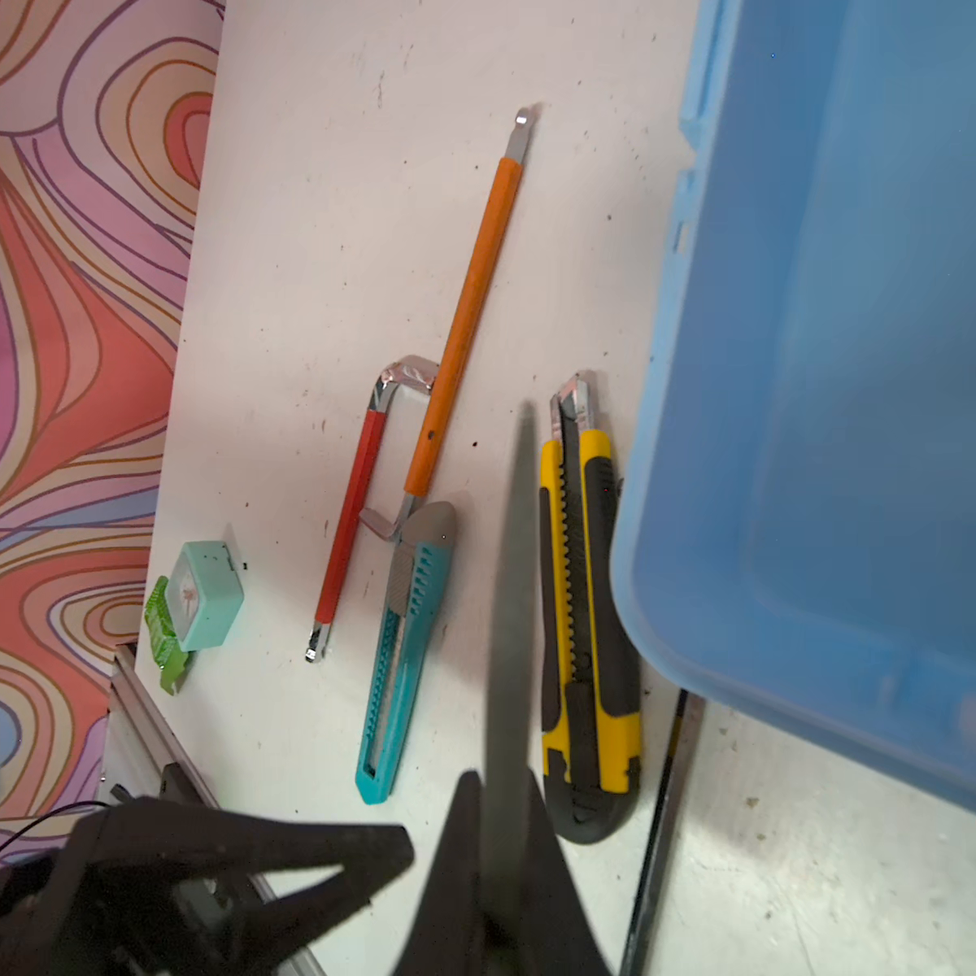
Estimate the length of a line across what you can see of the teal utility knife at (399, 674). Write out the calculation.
True span: about 15.3 cm
Edge pixels: (376, 803), (432, 502)
Span in the image = sqrt((432 - 376)^2 + (803 - 502)^2) = 306 px
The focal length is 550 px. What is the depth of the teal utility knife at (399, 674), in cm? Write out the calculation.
Distance from the camera = focal length * true span / span in the image = 550 * 15.3 / 306 = 27.5 cm
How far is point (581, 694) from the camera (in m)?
0.20
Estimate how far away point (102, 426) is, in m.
0.59
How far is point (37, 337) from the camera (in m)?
0.54
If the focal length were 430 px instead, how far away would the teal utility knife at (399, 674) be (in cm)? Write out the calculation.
Distance from the camera = focal length * true span / span in the image = 430 * 15.3 / 306 = 21.5 cm
